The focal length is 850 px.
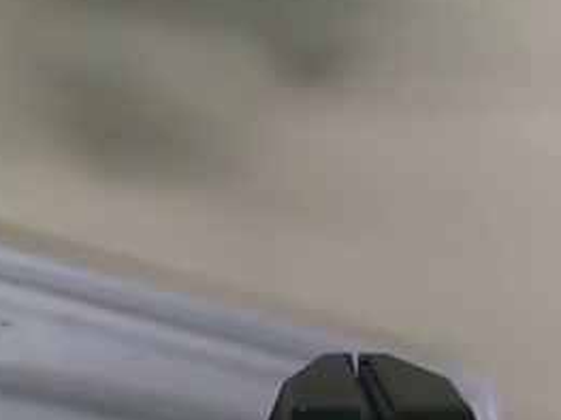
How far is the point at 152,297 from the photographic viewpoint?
0.588 feet

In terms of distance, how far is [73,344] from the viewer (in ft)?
0.55

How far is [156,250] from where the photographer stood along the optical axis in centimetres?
19.0

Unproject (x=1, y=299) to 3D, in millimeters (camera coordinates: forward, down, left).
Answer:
(168, 18, 56)

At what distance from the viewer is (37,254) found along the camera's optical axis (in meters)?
0.18

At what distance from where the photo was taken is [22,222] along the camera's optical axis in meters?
0.18

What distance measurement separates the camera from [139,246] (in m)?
0.19

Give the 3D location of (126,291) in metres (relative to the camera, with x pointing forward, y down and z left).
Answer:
(0.178, 0.017, 0.033)

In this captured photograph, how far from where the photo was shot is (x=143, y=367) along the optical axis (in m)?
0.17

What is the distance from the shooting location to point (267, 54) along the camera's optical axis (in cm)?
24.2

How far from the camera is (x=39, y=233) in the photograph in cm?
18.1
